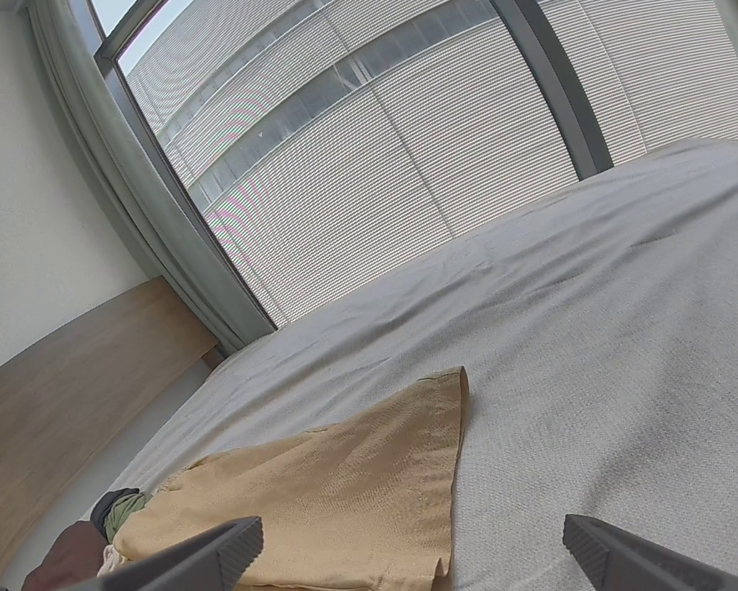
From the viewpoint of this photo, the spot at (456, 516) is 150 millimeters away.
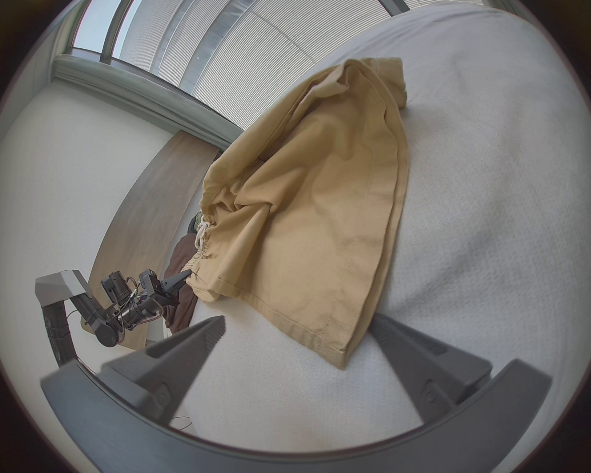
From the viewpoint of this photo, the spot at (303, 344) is 93 millimeters away.
